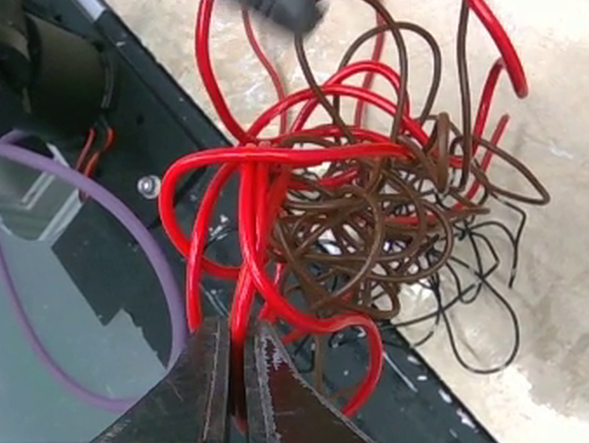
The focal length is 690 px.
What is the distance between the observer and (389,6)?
34.0 centimetres

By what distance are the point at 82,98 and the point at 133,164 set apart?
46 mm

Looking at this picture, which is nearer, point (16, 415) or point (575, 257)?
point (575, 257)

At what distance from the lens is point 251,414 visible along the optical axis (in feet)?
0.297

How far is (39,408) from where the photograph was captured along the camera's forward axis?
16.10 inches

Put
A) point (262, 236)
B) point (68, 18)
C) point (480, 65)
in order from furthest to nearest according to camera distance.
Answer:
1. point (68, 18)
2. point (480, 65)
3. point (262, 236)

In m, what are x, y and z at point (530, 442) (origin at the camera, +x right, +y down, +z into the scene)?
(0.099, 0.093, 0.291)

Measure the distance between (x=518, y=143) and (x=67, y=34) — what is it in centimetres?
24.3

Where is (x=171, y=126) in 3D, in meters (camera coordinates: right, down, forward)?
(-0.069, -0.053, 0.381)

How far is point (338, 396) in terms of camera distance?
326 mm

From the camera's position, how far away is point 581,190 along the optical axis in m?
0.292

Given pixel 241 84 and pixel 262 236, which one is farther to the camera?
pixel 241 84

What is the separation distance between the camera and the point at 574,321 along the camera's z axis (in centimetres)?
28.9

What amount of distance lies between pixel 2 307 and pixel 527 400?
320 millimetres

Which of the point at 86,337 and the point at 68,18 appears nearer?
the point at 86,337

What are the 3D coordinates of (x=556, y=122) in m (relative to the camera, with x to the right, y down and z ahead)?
(0.110, -0.041, 0.299)

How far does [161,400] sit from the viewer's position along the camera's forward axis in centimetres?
9.4

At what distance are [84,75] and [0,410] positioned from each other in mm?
220

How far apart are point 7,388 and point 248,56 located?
0.841 feet

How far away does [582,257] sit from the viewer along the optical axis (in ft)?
0.950

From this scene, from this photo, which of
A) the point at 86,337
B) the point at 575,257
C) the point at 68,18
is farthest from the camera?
the point at 68,18

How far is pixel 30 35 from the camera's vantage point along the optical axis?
0.343 metres
